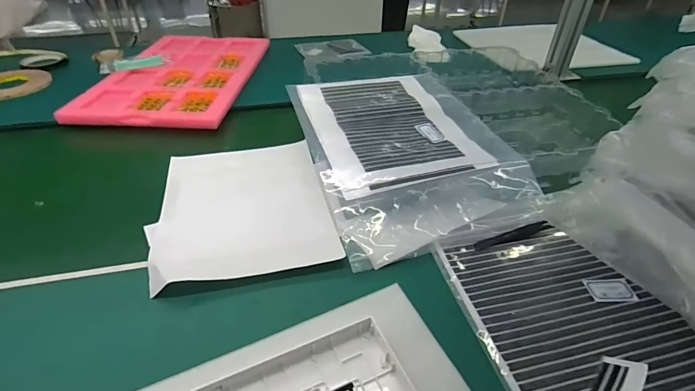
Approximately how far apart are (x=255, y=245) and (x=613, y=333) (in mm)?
411

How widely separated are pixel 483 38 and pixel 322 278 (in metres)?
1.027

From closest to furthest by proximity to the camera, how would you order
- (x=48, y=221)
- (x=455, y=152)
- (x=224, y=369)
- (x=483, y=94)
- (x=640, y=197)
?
(x=224, y=369)
(x=640, y=197)
(x=455, y=152)
(x=483, y=94)
(x=48, y=221)

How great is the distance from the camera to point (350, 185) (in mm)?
517

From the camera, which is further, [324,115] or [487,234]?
[324,115]

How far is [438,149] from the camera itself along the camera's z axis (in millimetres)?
582

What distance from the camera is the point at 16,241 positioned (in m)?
0.827

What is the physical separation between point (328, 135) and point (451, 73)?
0.497m

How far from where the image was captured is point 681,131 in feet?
1.114

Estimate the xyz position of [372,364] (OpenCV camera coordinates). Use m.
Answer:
(0.023, 0.157, 0.372)

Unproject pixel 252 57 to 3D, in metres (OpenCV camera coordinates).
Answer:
(-0.236, -0.342, 0.966)

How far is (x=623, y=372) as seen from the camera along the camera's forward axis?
0.966 ft

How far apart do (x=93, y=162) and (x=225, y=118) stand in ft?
0.956

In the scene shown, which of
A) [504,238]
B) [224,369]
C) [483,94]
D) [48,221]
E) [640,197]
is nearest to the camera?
[224,369]

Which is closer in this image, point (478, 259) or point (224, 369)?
point (224, 369)

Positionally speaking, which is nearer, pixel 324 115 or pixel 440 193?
pixel 440 193

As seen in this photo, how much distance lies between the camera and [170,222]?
53.4 centimetres

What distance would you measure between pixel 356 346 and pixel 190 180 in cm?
36.1

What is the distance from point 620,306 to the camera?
0.441m

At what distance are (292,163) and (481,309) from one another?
0.358 meters

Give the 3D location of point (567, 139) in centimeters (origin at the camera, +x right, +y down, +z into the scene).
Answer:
(43.1, -11.0, 76.9)

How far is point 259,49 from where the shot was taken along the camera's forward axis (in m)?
1.021

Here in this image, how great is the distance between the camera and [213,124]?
2.333 ft
